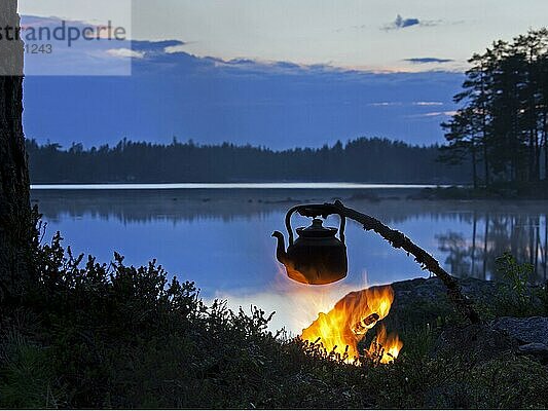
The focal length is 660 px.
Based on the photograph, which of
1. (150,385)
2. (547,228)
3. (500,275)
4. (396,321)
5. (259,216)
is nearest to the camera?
(150,385)

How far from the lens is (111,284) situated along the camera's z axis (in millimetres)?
5696

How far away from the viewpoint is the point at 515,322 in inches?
287

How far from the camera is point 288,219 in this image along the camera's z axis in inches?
192

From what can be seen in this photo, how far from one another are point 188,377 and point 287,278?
1197 mm

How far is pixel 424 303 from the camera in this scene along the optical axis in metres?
10.8

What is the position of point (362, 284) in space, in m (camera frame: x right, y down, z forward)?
(0.78, 0.70, 5.83)

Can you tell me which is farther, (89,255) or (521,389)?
(89,255)

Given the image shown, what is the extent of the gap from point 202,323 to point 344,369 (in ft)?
4.33

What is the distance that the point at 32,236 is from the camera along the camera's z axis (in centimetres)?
574

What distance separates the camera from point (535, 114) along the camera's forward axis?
48471mm

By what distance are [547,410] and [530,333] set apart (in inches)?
95.1

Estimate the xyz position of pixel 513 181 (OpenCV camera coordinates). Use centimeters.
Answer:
(1801, -182, 4930)

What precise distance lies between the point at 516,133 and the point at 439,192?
7860 mm

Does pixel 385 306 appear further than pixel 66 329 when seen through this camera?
Yes

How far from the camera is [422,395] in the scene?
15.3 feet

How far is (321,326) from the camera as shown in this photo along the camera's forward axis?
6.06m

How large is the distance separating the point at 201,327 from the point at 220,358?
0.52 meters

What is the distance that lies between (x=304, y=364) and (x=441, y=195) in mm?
49316

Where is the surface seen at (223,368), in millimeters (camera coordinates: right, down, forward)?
(-394, 1275, 5167)

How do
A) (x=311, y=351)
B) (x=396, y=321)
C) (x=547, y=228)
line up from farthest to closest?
(x=547, y=228) → (x=396, y=321) → (x=311, y=351)

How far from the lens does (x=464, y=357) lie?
18.8 ft
